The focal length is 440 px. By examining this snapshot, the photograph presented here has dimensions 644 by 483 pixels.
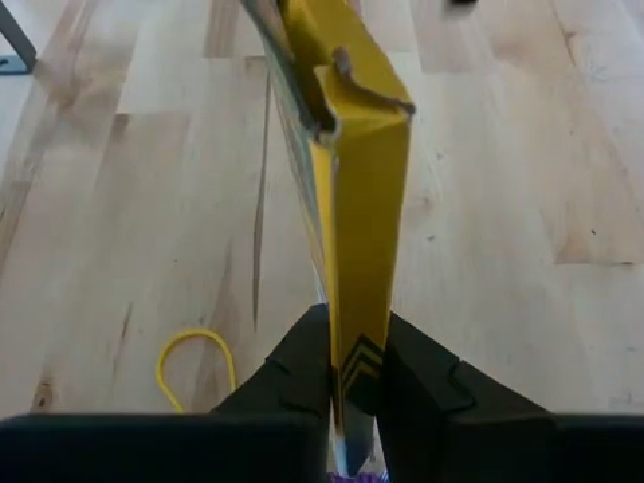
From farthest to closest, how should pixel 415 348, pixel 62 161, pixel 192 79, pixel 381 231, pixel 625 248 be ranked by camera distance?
1. pixel 192 79
2. pixel 62 161
3. pixel 625 248
4. pixel 415 348
5. pixel 381 231

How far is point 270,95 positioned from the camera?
0.244 meters

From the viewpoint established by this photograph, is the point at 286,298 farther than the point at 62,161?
No

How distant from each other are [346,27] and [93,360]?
0.166 m

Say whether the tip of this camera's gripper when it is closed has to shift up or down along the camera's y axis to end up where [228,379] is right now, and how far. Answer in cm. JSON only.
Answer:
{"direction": "down", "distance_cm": 3.3}

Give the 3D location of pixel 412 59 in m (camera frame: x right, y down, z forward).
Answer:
(0.053, -0.107, 0.258)

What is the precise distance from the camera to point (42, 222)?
20.7cm

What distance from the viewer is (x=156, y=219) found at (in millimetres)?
207

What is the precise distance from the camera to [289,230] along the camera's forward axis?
7.96 inches

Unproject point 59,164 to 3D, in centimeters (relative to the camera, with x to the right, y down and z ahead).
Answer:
(-13.9, -4.1, 22.5)

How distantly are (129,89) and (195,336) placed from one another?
0.159 metres

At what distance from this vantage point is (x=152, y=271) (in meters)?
0.193

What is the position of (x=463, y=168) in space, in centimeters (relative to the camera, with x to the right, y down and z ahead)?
(7.0, -3.6, 21.9)

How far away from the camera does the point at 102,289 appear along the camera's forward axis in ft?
0.622

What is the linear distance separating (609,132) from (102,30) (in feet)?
1.008

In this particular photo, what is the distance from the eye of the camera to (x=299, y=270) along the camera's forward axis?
0.192 m

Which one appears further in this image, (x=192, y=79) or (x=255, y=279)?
(x=192, y=79)

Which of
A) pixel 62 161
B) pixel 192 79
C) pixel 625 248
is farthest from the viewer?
pixel 192 79

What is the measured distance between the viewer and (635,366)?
16.6 centimetres

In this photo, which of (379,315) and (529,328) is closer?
(379,315)

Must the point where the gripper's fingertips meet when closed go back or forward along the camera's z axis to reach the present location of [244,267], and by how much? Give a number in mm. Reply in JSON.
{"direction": "forward", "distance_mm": 84}

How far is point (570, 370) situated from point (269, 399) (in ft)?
0.487

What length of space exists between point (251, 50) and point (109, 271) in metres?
0.158

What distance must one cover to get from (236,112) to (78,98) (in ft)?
0.314

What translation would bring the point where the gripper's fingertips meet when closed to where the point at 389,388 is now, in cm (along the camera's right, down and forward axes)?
(0.6, 0.8, -2.7)

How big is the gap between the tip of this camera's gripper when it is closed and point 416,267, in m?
0.090

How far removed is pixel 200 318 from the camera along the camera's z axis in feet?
0.596
